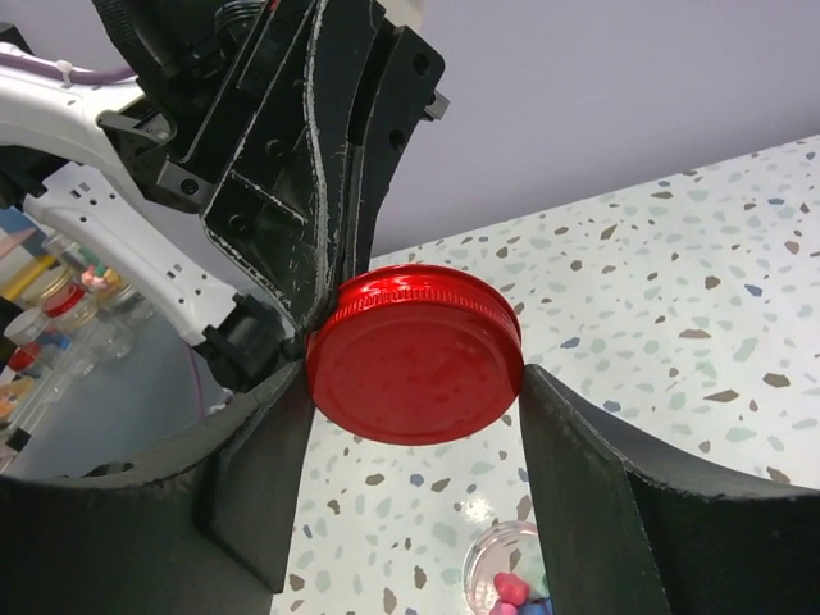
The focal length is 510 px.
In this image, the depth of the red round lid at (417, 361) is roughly 0.14 m.
